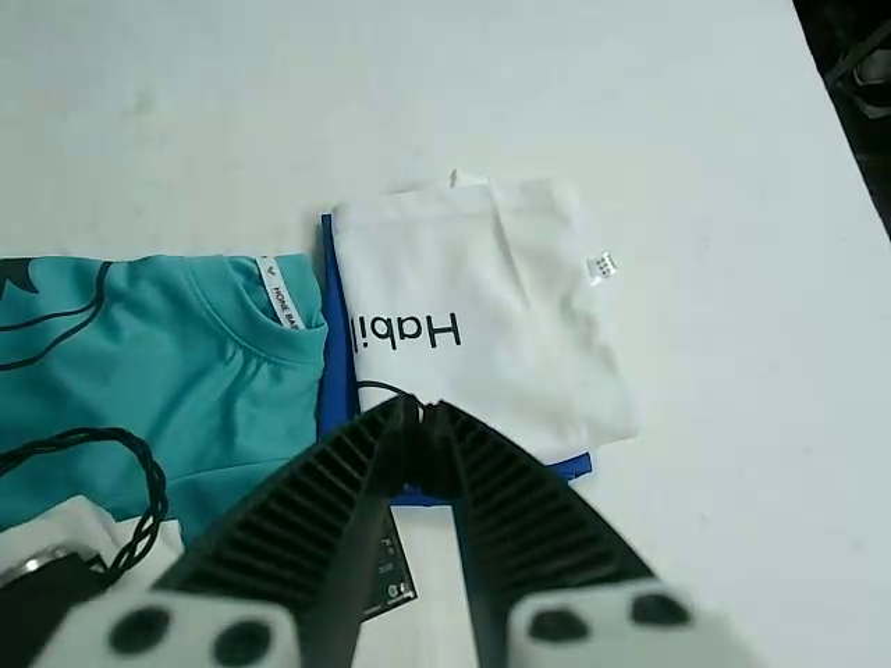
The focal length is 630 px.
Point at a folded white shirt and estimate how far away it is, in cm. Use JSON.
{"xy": [474, 320], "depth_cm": 34.0}
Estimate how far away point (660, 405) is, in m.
0.385
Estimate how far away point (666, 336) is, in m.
0.404
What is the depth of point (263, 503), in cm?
9.9
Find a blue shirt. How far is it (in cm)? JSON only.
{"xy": [336, 391], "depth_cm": 32.4}
